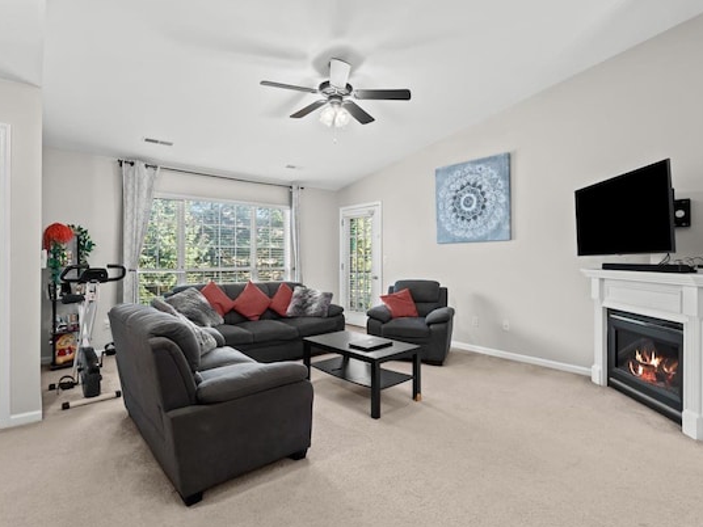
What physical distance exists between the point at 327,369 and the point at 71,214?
12.2 feet

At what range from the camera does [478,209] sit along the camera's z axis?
4971 millimetres

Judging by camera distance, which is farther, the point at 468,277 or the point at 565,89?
the point at 468,277

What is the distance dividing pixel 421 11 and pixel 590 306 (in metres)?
3.27

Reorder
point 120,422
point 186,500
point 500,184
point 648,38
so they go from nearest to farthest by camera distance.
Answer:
point 186,500, point 120,422, point 648,38, point 500,184

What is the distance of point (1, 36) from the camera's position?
235cm

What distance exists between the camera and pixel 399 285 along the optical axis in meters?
5.28

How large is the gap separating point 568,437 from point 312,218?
5.19 m

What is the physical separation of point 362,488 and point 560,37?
393cm

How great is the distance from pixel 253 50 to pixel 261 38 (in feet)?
0.54

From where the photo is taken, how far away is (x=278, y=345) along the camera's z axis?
4324mm

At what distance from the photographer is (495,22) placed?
310cm

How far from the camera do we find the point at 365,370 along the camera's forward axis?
3.53m

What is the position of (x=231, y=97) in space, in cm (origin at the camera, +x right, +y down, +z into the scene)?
(-123, -169, 379)

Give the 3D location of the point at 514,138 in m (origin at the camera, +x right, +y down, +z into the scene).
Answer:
(1.97, -1.52, 4.61)

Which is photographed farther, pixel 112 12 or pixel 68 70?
pixel 68 70

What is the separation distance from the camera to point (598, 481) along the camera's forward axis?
2141mm

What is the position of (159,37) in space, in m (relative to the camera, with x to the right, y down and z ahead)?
(-1.47, -1.73, 2.83)

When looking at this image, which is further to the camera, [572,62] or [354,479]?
[572,62]

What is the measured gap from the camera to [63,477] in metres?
2.11

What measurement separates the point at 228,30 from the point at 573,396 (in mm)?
4215

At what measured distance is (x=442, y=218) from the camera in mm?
5381

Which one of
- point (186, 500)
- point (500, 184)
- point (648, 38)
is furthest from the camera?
point (500, 184)
